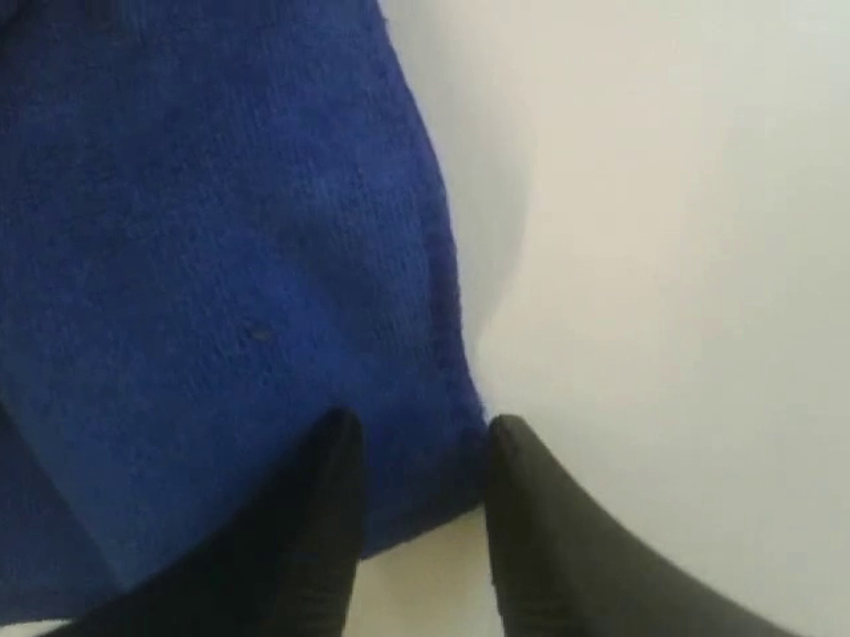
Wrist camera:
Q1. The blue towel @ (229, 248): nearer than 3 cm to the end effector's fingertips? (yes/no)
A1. No.

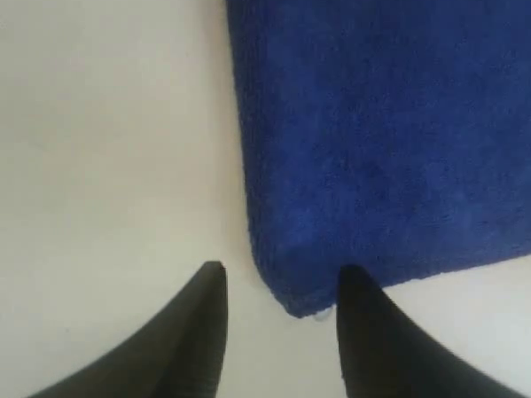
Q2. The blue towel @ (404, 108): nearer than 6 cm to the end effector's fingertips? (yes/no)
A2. No.

